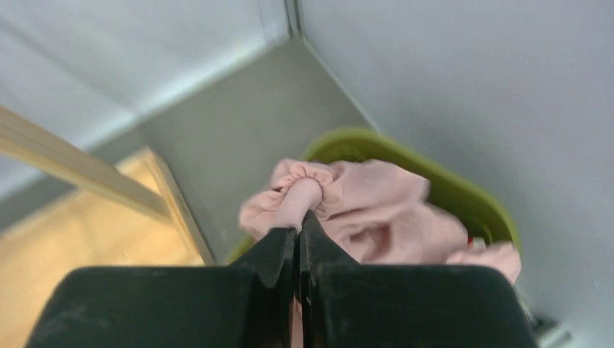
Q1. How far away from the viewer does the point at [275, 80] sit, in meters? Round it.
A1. About 0.66 meters from the camera.

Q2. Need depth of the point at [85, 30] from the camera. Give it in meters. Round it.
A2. I'd say 0.48 meters.

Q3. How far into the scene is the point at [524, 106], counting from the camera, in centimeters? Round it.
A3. The camera is 30 centimeters from the point at [524, 106].

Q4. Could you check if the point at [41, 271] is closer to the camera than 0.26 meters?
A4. No

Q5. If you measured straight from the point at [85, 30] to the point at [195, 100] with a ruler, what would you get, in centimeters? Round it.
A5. I'd say 22 centimeters.

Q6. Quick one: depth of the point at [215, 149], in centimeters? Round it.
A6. Estimated at 62 centimeters.

